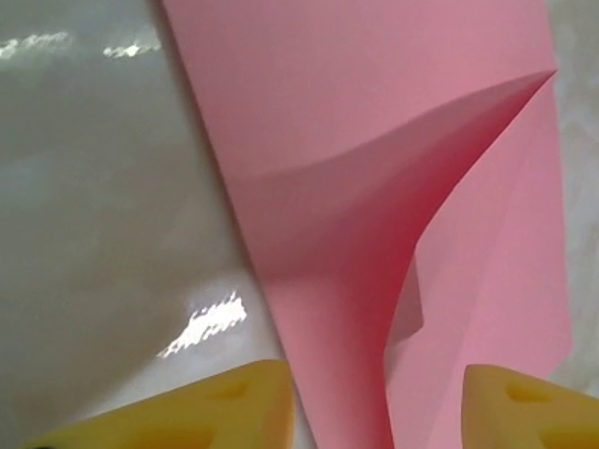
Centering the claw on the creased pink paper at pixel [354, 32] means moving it 0.005 metres left and 0.046 metres up.
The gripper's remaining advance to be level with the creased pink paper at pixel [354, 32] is 0.045 metres.
